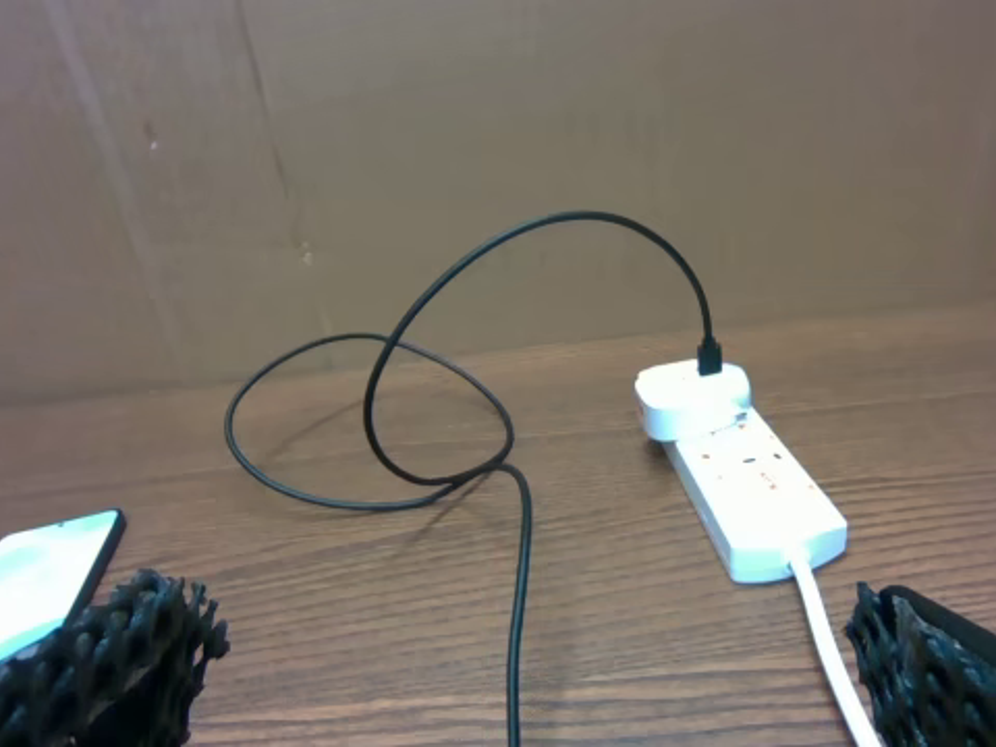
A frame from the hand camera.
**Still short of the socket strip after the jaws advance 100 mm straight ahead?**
Yep.

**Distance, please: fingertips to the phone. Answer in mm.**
424

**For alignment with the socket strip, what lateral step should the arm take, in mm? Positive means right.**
+117

